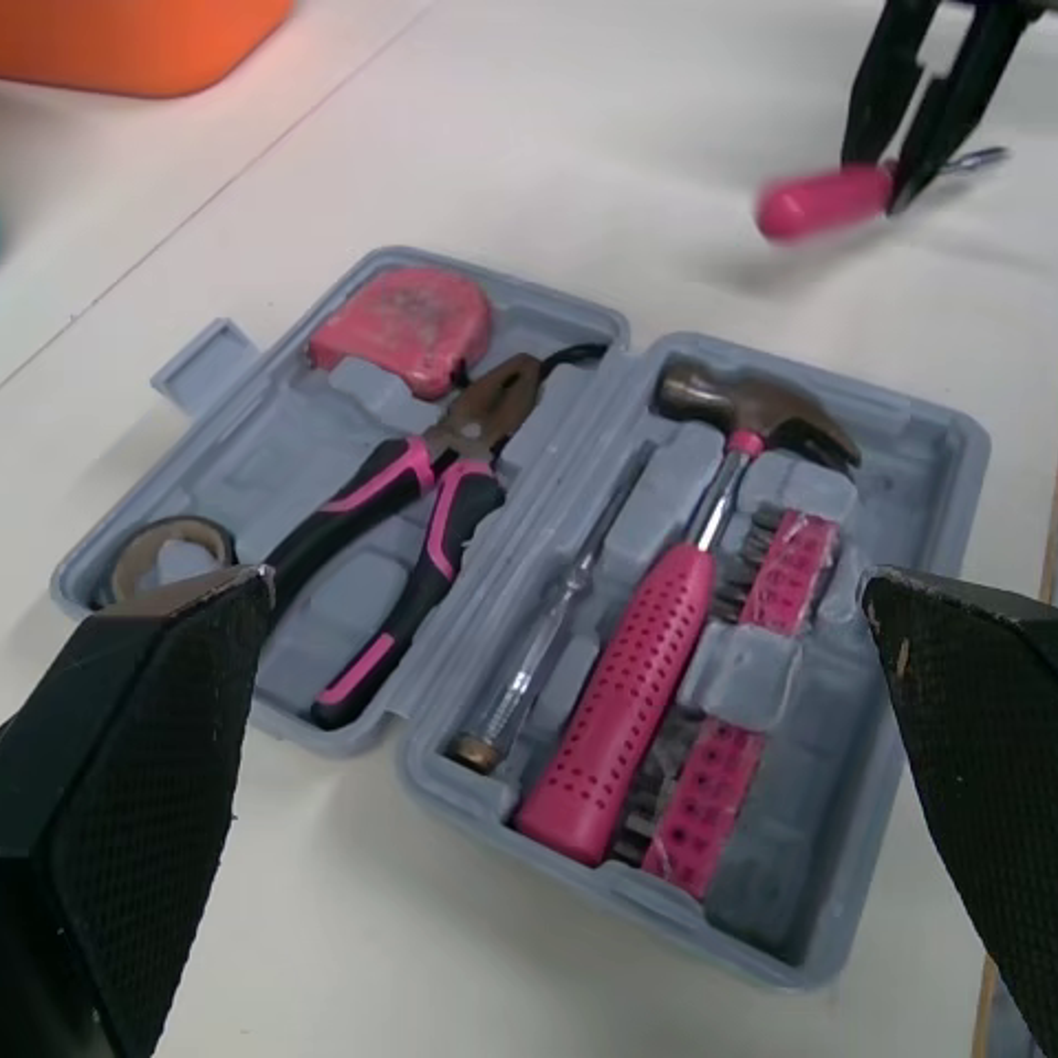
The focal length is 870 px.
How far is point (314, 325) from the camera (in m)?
0.341
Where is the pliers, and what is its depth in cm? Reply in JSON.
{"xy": [450, 457], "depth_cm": 29.6}
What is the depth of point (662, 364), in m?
0.318
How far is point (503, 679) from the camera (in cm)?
24.8
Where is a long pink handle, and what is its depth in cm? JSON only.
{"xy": [571, 805], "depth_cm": 21.9}
